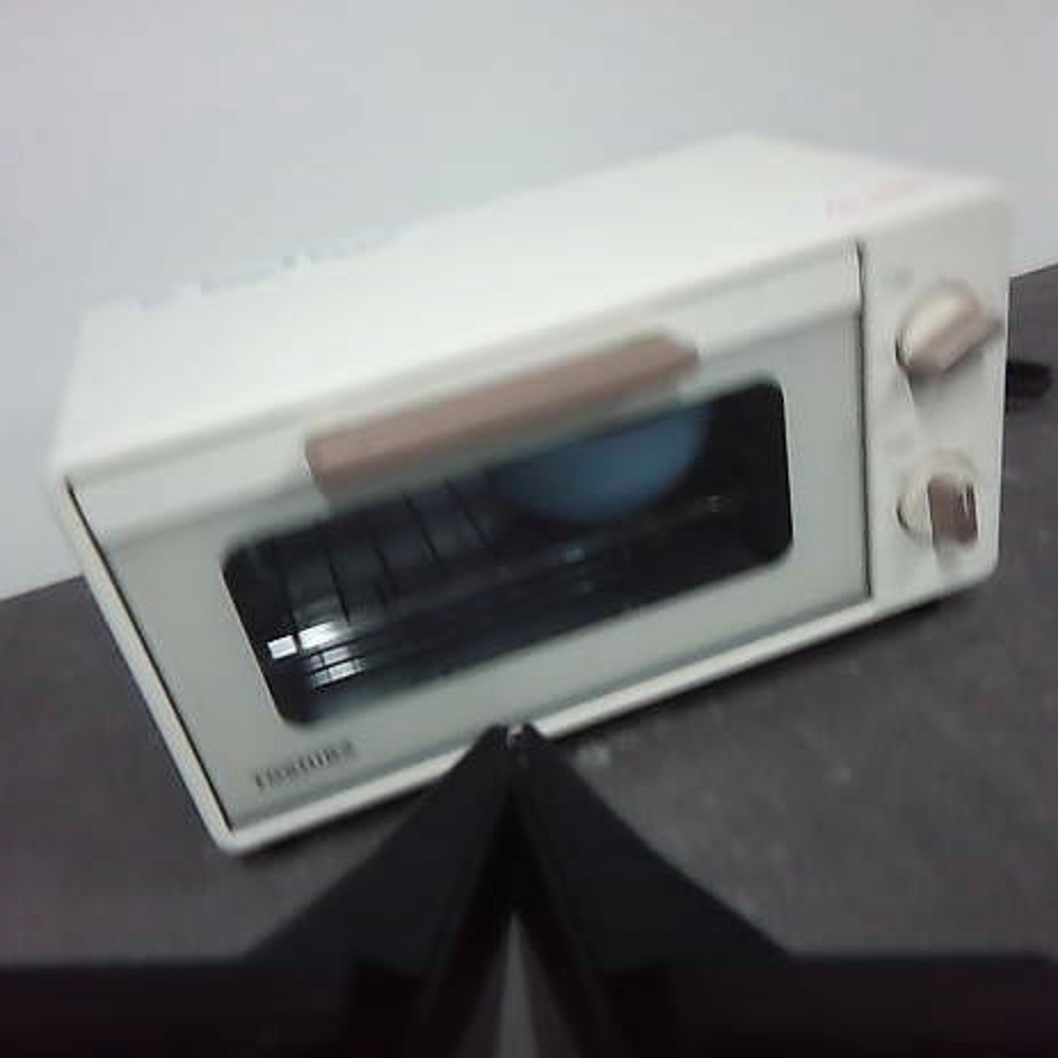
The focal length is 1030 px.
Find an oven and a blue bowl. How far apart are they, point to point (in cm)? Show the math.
Oven: pixel (540, 458), depth ≈ 38.9 cm
Blue bowl: pixel (606, 469), depth ≈ 40.4 cm
Offset across the image ≈ 2.6 cm
Depth offset = 40.4 - 38.9 = 1.5 cm
Distance = √(offset across the image² + depth offset²) = √(2.6² + 1.5²) = 3.0 cm
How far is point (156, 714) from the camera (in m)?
0.385
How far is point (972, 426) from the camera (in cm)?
42.8
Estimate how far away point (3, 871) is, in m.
0.482
